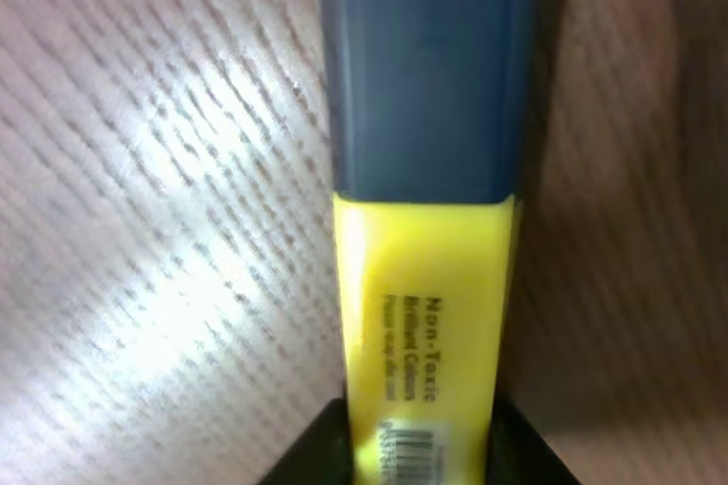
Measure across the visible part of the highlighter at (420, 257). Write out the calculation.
Real size: about 2.4 cm
Opposite edges: (336, 257), (511, 257)
Apparent size = 511 - 336 = 175 px
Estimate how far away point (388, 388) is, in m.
0.072
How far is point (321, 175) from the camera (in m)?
0.076
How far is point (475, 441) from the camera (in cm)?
7.7
